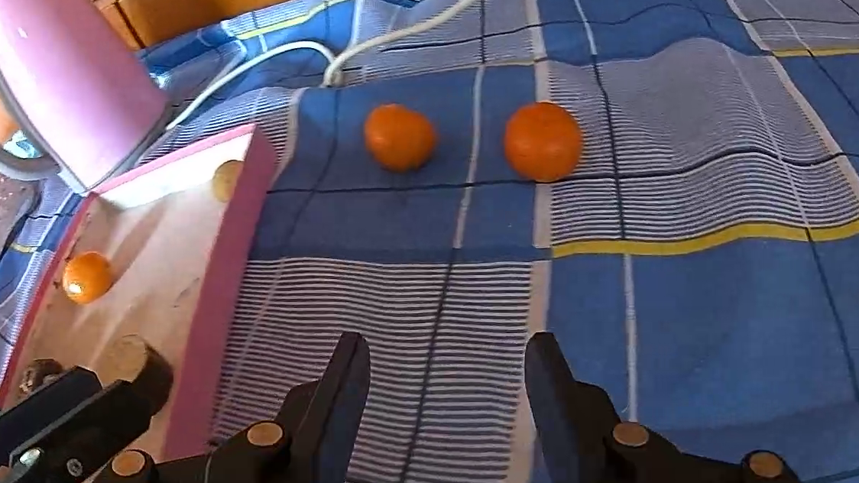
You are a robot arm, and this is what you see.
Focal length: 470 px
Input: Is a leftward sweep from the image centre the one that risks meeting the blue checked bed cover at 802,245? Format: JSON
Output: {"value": "no"}
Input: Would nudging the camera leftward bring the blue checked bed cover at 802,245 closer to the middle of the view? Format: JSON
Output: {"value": "no"}
